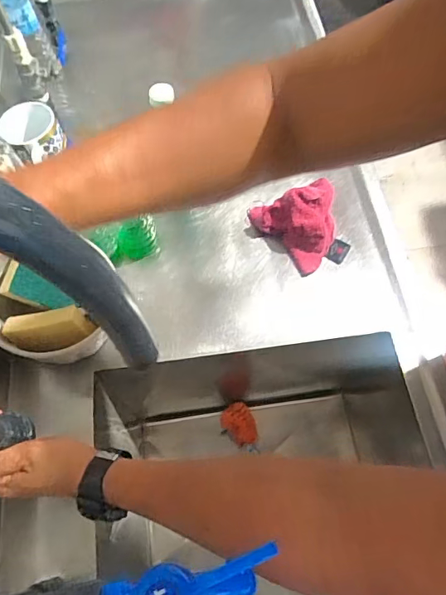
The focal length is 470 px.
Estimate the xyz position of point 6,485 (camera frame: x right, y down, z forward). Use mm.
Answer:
(-209, 181, 452)

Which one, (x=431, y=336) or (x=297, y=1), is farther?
(x=431, y=336)

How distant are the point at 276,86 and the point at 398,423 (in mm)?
770

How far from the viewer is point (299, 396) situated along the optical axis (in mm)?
965

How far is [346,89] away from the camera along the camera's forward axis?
33.6 centimetres

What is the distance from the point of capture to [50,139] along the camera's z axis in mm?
729

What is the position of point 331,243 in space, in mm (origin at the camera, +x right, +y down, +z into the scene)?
(168, -84, 727)

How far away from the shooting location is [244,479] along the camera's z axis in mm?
391

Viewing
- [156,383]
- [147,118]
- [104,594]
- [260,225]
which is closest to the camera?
[104,594]

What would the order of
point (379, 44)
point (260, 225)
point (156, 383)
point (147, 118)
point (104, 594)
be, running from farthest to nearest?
1. point (156, 383)
2. point (260, 225)
3. point (147, 118)
4. point (379, 44)
5. point (104, 594)

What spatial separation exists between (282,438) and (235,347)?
1.211 feet

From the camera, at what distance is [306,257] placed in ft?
2.354

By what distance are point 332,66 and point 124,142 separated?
0.160 m

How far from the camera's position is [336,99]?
0.342 m

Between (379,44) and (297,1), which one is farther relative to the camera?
(297,1)

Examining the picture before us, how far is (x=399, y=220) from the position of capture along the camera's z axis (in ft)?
5.790

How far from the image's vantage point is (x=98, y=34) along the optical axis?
0.971 metres

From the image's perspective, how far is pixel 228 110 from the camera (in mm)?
364

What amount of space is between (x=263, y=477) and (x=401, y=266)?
4.969 ft

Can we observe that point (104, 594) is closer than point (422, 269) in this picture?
Yes

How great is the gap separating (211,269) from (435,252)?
1.189 meters

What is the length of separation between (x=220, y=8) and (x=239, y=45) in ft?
0.264

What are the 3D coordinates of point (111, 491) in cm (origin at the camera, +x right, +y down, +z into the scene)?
(-11.0, 19.1, 46.1)
